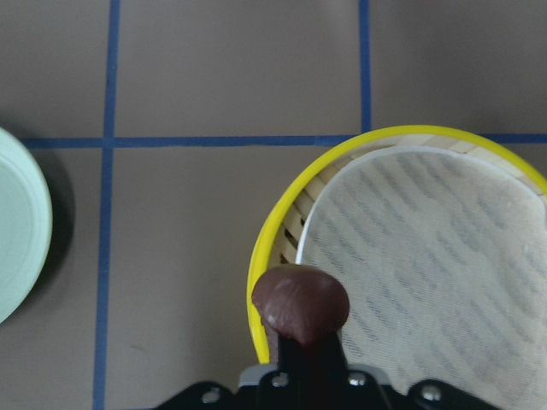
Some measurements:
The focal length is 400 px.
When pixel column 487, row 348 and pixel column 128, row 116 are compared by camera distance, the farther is pixel column 128, row 116.
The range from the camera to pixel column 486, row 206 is 0.285 m.
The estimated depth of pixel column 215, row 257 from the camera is 0.359 m.
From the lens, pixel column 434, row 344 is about 0.272 m away.
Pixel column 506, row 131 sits 0.389 m from the camera.
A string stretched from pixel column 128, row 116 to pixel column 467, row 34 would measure 0.348 m.
